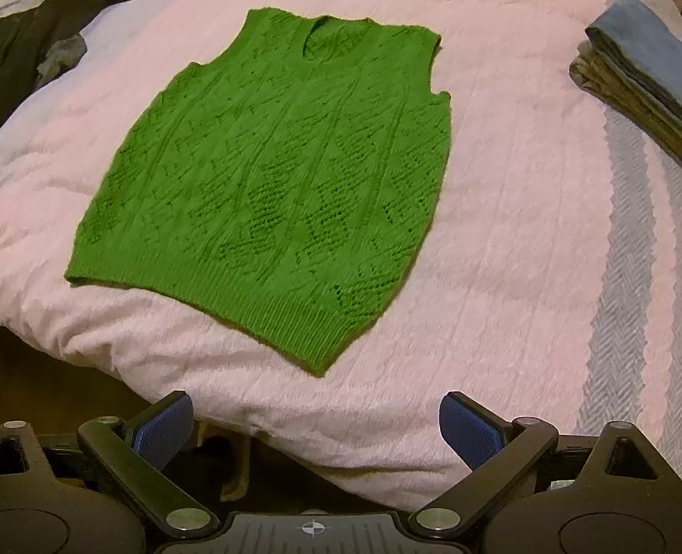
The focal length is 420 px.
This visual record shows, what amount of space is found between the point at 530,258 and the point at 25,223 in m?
0.625

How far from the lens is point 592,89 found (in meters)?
0.503

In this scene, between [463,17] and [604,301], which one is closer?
[604,301]

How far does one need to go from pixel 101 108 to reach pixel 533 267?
0.639 meters

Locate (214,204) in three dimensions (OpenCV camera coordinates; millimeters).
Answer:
(-136, -80, 451)

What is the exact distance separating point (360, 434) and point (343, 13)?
0.631m

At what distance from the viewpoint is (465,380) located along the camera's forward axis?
1.169 ft

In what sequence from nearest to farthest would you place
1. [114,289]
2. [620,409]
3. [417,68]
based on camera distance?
1. [620,409]
2. [114,289]
3. [417,68]

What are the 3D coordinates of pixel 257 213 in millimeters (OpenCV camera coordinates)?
(-86, -67, 441)

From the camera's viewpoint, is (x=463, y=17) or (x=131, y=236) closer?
(x=131, y=236)

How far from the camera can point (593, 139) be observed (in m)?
0.473

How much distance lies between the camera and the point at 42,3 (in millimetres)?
663

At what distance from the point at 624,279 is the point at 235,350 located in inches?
15.95

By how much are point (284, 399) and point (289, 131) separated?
310mm

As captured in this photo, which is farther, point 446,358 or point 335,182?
point 335,182

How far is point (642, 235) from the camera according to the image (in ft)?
1.338

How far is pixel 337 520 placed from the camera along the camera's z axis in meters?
0.059

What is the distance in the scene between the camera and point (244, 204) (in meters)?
0.448

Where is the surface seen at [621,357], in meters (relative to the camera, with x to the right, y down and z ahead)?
(0.278, 0.074, 0.354)

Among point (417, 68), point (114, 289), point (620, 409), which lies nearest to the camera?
point (620, 409)

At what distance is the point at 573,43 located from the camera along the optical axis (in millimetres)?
550

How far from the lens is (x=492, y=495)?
0.066 metres

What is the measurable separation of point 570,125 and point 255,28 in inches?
19.73
